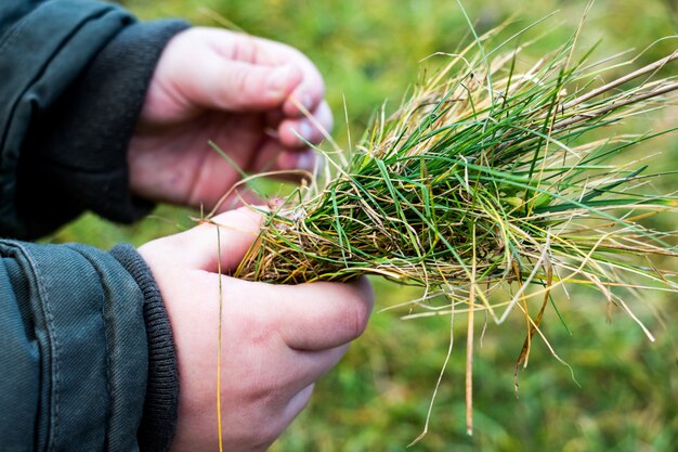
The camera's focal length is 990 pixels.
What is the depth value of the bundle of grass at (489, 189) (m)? The camera sees the bundle of grass at (489, 189) at a depth of 0.354m.
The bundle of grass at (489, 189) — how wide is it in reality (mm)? The true width of the bundle of grass at (489, 189) is 116mm.
